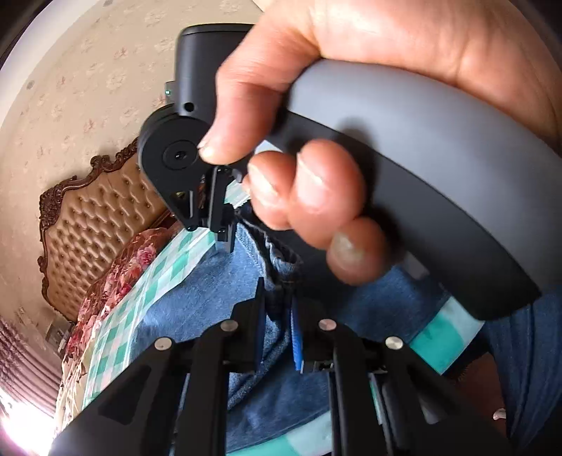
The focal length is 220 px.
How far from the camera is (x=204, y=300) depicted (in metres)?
0.221

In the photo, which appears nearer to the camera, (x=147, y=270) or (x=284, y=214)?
(x=284, y=214)

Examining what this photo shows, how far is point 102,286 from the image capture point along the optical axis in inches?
43.79

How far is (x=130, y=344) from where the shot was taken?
0.999 feet

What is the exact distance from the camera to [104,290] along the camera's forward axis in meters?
1.057

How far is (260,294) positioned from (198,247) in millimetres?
322

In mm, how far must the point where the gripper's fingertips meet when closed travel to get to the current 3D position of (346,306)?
55

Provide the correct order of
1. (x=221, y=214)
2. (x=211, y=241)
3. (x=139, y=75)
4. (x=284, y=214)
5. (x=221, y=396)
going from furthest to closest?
(x=139, y=75)
(x=211, y=241)
(x=221, y=214)
(x=284, y=214)
(x=221, y=396)

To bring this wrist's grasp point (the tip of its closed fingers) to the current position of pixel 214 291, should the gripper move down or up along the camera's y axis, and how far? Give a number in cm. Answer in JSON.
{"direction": "down", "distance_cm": 3.1}

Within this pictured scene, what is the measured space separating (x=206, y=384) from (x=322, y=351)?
0.043 m

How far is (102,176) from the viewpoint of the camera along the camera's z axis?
114.6cm

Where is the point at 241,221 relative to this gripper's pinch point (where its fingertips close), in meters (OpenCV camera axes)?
(-0.031, -0.042, 0.045)

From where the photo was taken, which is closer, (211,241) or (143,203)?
(211,241)

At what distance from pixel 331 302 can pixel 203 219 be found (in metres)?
0.117

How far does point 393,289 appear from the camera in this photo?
137 mm

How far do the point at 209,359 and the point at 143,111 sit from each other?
1.729 meters

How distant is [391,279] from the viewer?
14.1 cm

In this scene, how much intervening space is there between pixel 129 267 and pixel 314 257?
41.75 inches

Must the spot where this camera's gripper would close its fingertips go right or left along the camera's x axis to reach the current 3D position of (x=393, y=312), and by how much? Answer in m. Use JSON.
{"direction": "right", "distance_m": 0.078}

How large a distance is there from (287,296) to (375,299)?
70 millimetres

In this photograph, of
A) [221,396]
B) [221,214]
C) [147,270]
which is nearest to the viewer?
[221,396]

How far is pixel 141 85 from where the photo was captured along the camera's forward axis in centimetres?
107.3

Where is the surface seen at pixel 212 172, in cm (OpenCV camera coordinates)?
(-4.3, -3.8, 13.0)

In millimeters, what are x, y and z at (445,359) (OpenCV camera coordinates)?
(99, 77, 83)

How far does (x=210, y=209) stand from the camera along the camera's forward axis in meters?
0.157

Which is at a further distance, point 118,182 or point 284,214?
point 118,182

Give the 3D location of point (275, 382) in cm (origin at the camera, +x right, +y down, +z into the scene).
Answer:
(-0.3, 10.9, 12.8)
